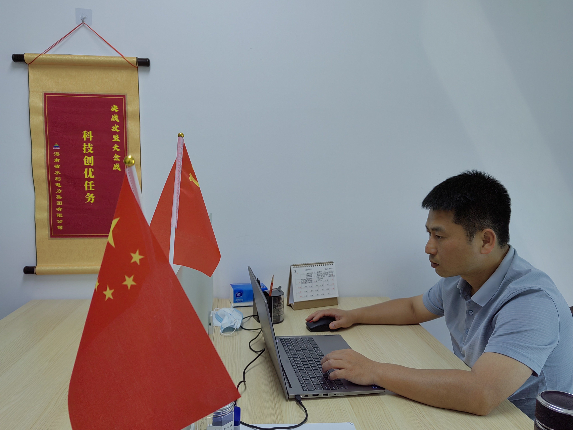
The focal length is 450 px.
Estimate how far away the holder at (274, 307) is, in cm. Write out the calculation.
Edge pixels: (272, 289), (282, 321)
Real span ≈ 12.1 cm
Span in the image = √((282 − 272)² + (321 − 289)²) = 34 px
Distance = focal length × real span / span in the image = 450 × 12.1 / 34 = 160.1 cm
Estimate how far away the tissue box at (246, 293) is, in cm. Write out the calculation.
Edge pixels: (229, 290), (267, 289)
Real span ≈ 15.2 cm
Span in the image = √((267 − 229)² + (290 − 289)²) = 38 px
Distance = focal length × real span / span in the image = 450 × 15.2 / 38 = 180.0 cm
